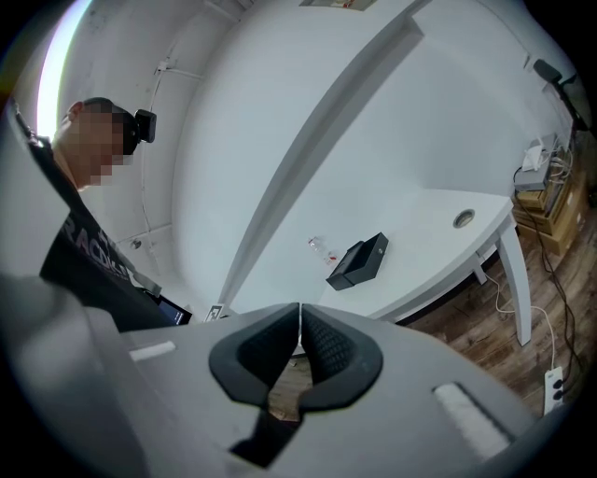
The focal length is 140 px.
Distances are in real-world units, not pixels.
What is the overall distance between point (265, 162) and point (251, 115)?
0.373 meters

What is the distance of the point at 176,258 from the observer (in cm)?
217.3

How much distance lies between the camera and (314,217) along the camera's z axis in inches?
35.49

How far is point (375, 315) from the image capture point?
0.307 metres

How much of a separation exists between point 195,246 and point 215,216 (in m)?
0.745

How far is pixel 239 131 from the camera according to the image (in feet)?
2.655

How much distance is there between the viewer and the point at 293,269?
1.113m

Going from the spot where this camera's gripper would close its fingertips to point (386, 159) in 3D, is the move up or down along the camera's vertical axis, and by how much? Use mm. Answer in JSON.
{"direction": "up", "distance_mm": 461}

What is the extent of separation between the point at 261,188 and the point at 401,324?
4.783 ft

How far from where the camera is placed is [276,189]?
2.984ft

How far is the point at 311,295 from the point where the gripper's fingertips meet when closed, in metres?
1.113

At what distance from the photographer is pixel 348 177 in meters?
0.741

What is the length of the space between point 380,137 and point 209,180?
4.347 feet

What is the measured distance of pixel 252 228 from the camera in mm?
1056

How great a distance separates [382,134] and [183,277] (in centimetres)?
360.3

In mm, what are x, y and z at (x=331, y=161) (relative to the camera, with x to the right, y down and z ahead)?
(184, -436, 750)

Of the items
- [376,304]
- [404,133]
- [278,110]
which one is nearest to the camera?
[376,304]

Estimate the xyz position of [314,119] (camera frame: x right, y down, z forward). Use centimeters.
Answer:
(8.2, -63.8, 63.5)

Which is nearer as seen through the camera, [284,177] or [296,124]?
[296,124]

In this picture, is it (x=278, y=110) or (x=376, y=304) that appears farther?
(x=278, y=110)

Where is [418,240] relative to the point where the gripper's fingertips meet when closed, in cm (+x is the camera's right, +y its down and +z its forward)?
(37.8, -4.0, 25.9)

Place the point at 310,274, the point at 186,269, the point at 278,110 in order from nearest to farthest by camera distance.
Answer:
the point at 278,110 → the point at 310,274 → the point at 186,269

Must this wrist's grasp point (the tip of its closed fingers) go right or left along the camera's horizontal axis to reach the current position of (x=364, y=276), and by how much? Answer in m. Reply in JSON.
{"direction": "right", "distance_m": 0.240}

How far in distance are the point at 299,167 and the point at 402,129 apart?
2.065ft

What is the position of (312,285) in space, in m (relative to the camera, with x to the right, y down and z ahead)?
(0.097, 0.390, 1.083)

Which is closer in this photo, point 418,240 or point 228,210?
point 418,240

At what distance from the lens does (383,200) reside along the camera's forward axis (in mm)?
697
